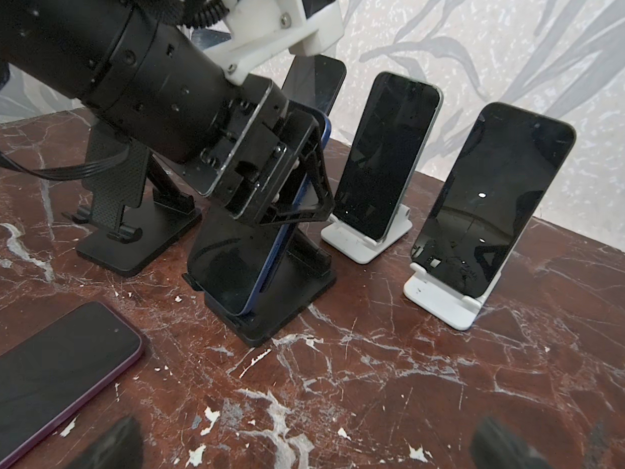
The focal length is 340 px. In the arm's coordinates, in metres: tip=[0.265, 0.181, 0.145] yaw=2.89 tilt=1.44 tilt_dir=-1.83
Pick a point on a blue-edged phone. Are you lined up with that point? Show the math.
Blue-edged phone: at (234, 268)
Where the gripper would land if lowered vertically: below the image
Error right in the image ≈ -0.048 m
Error up in the image ≈ 0.144 m
Image right, in the arm's axes = (cos(yaw), sin(yaw)) = (cos(2.89), sin(2.89)) = (-0.969, 0.249)
Image up, in the arm's axes = (-sin(yaw), cos(yaw)) = (-0.249, -0.969)
Move = error right * image right + error up * image up = -0.048 * (-0.969, 0.249) + 0.144 * (-0.249, -0.969) = (0.011, -0.151) m
New position = tip + move = (0.265, 0.181) + (0.011, -0.151) = (0.276, 0.030) m
Distance to move = sqrt(0.011^2 + (-0.151)^2) = 0.151 m
Lined up (within 0.02 m)? 0.151 >= 0.02, so no
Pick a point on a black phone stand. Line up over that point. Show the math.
Black phone stand: at (293, 299)
Where the gripper would land if lowered vertically: below the image
Error right in the image ≈ -0.002 m
Error up in the image ≈ 0.176 m
Image right, in the arm's axes = (cos(yaw), sin(yaw)) = (cos(2.89), sin(2.89)) = (-0.969, 0.249)
Image up, in the arm's axes = (-sin(yaw), cos(yaw)) = (-0.249, -0.969)
Move = error right * image right + error up * image up = -0.002 * (-0.969, 0.249) + 0.176 * (-0.249, -0.969) = (-0.042, -0.171) m
New position = tip + move = (0.265, 0.181) + (-0.042, -0.171) = (0.223, 0.010) m
Distance to move = sqrt((-0.042)^2 + (-0.171)^2) = 0.176 m
Lined up to begin with (within 0.02 m)? 0.176 >= 0.02, so no
